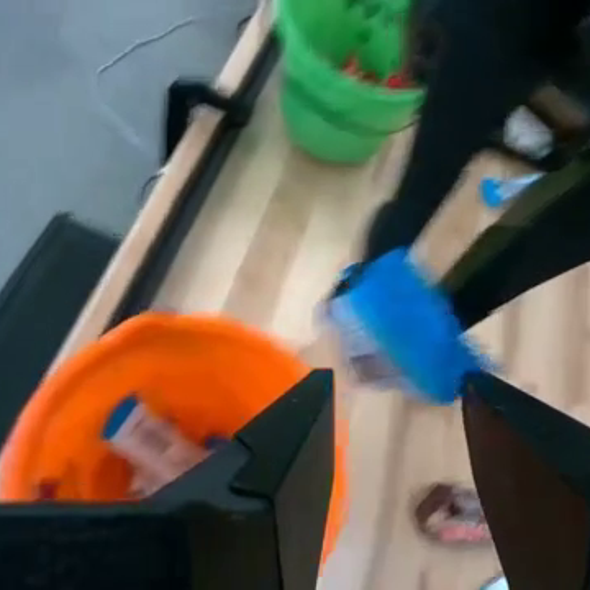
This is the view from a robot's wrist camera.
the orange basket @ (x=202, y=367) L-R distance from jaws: Left 10.6 centimetres.
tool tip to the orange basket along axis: 20.3 centimetres.
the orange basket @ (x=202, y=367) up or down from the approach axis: Down.
